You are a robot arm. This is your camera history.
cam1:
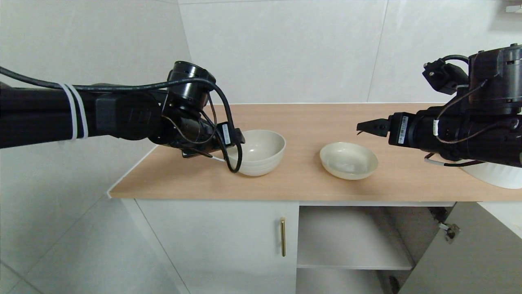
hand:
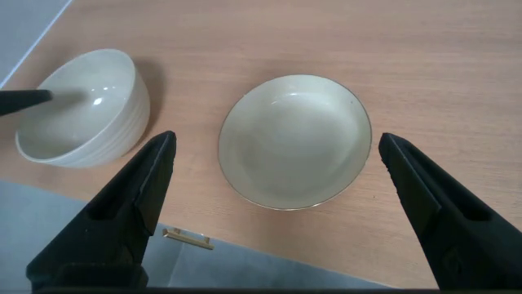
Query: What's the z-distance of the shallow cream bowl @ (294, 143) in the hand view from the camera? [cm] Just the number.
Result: 28
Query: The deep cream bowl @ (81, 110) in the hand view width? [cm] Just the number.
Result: 14
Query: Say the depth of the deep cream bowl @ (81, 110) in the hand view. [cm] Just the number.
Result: 34
